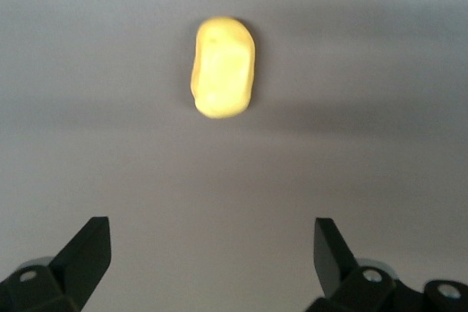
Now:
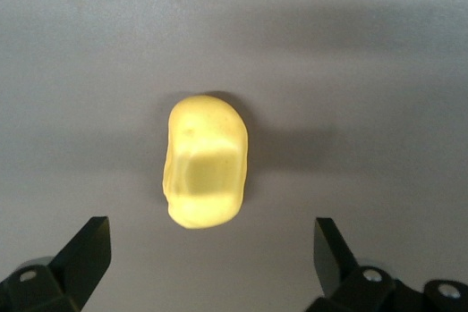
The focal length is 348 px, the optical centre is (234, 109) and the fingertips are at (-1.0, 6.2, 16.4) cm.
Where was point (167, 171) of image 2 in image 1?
[195, 73]
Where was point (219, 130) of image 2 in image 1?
[235, 39]
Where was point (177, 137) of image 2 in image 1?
[204, 44]
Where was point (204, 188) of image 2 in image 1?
[223, 81]
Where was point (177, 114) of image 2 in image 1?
[204, 28]
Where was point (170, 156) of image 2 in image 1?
[198, 60]
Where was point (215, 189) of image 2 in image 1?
[230, 82]
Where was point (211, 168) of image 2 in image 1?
[228, 66]
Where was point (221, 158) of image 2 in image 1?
[236, 58]
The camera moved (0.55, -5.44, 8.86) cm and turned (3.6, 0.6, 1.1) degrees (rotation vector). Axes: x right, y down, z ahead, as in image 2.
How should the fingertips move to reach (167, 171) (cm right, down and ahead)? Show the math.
Match in image 1: (195, 73)
Lens distortion: small
With the camera's turn undone = (195, 73) rotated by (-3.6, -0.6, -1.1) degrees = (191, 96)
Shift in y = 96 - 171 = -75 px
Pixels from centre = 96 - 109 = -13 px
Depth = (focal length * move down - pixels from centre * move ahead) / shift = (348 * (-5.44) - (-13) * 8.86) / (-75) = (-1893.12 - (-115.18)) / (-75) = -1777.94 / (-75) = 23.7 cm
Right of the camera = (x - centre x) * depth / focal length = (167 - 234) * 23.7 / 348 = -4.6 cm
Down from the camera = (y - centre y) * depth / focal length = (171 - 109) * 23.7 / 348 = 4.2 cm
Offset = (right, down, depth) - fingertips = (-4.6, 4.2, 23.7) - (-1.0, 6.2, 16.4) = (-3.6, -2.0, 7.3) cm
Between the fingers? no
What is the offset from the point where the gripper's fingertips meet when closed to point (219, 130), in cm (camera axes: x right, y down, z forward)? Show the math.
Match in image 1: (235, 39)
Lens distortion: small
With the camera's turn undone = (235, 39) rotated by (-3.6, -0.6, -1.1) degrees = (230, 62)
Shift in y = 62 - 130 = -68 px
Pixels from centre = 62 - 109 = -47 px
Depth = (focal length * move down - pixels from centre * move ahead) / shift = (348 * (-5.44) - (-47) * 8.86) / (-68) = (-1893.12 - (-416.42)) / (-68) = -1476.7 / (-68) = 21.7 cm
Right of the camera = (x - centre x) * depth / focal length = (219 - 234) * 21.7 / 348 = -0.9 cm
Down from the camera = (y - centre y) * depth / focal length = (130 - 109) * 21.7 / 348 = 1.3 cm
Offset = (right, down, depth) - fingertips = (-0.9, 1.3, 21.7) - (-1.0, 6.2, 16.4) = (0.1, -4.9, 5.3) cm
Between the fingers? no
